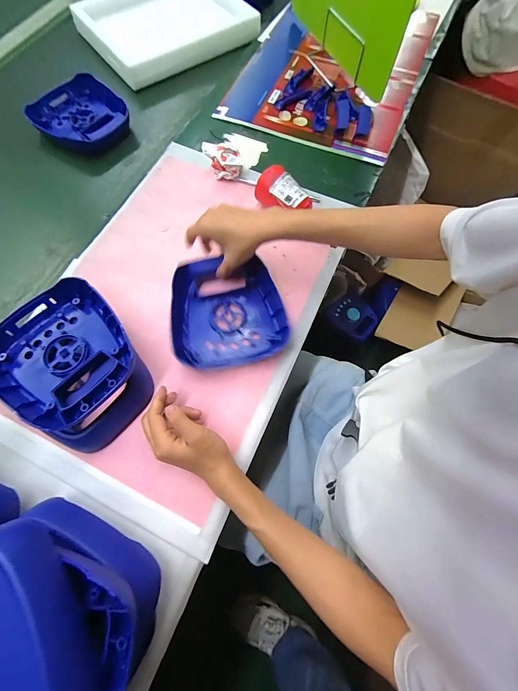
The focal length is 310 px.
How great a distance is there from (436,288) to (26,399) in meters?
1.05

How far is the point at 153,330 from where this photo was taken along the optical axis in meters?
0.48

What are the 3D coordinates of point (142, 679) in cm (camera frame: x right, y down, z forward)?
(-13.1, 37.2, 34.8)

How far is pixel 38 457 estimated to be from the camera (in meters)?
0.41

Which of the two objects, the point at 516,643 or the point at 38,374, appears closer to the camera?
the point at 516,643

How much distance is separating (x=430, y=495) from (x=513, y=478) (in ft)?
0.30

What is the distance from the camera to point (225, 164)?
0.54m

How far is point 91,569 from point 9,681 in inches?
2.98

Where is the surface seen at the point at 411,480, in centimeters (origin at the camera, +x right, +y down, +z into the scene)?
(16.7, 14.7, 34.4)

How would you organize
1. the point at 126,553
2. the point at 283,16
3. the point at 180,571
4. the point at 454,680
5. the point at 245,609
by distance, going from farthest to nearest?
the point at 245,609 → the point at 283,16 → the point at 180,571 → the point at 126,553 → the point at 454,680

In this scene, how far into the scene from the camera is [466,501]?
0.26 meters

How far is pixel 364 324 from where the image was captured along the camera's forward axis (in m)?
1.09

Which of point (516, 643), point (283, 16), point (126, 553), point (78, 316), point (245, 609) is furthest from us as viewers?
point (245, 609)

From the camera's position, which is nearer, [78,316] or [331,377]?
[78,316]

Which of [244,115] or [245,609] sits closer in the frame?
[244,115]

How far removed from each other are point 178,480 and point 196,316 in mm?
233

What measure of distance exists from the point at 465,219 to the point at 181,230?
1.392ft

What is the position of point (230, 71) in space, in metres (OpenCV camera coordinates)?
(-0.067, -0.635, 0.688)

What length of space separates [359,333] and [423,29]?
2.823 feet

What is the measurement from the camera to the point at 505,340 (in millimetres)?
336

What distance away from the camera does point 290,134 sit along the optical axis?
0.63 m

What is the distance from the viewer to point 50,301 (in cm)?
42.2

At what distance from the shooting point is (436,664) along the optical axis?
0.804 feet
